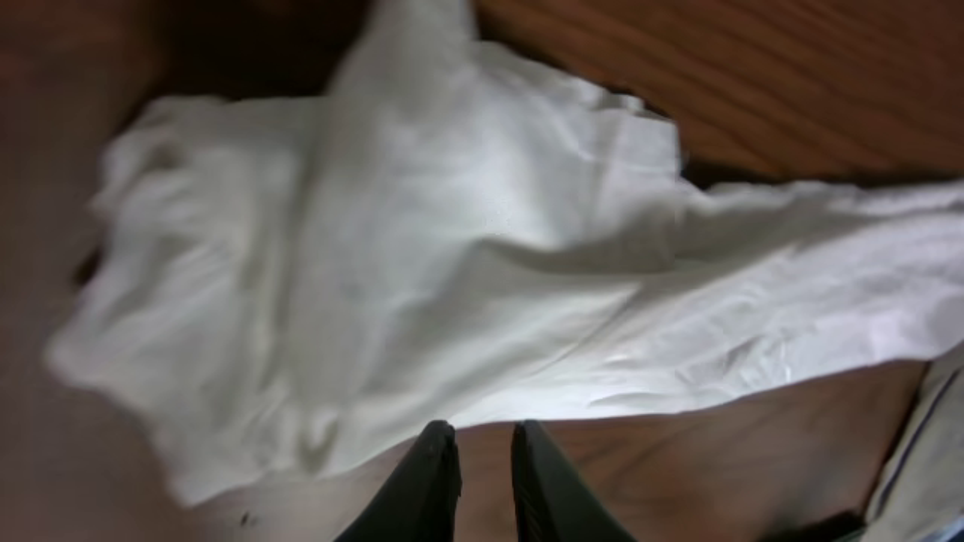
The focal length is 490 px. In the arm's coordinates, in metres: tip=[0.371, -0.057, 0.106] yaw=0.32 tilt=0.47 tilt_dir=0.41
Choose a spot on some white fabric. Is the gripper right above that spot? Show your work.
White fabric: pixel (292, 277)
Going straight down, the gripper lands at: (358, 263)
Offset right in the picture: about -0.022 m
Offset up in the picture: about -0.003 m
Picture right, in the arm's axes = (cos(yaw), sin(yaw)) = (cos(0.32), sin(0.32)) = (0.949, 0.315)
Picture up, in the arm's axes = (-sin(yaw), cos(yaw)) = (-0.315, 0.949)
Move = offset right * picture right + offset up * picture up = -0.022 * (0.949, 0.315) + (-0.003) * (-0.315, 0.949) = (-0.020, -0.010) m
New position = tip + move = (0.371, -0.057) + (-0.020, -0.010) = (0.351, -0.067) m
Length of the move = sqrt((-0.020)^2 + (-0.010)^2) = 0.022 m
Lined up (within 0.02 m)? 0.022 >= 0.02, so no
